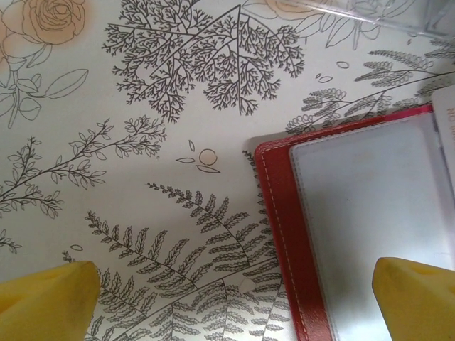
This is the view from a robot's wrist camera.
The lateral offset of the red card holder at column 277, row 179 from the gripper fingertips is 0.018 meters right.
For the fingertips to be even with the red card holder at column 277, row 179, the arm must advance 0.034 meters.
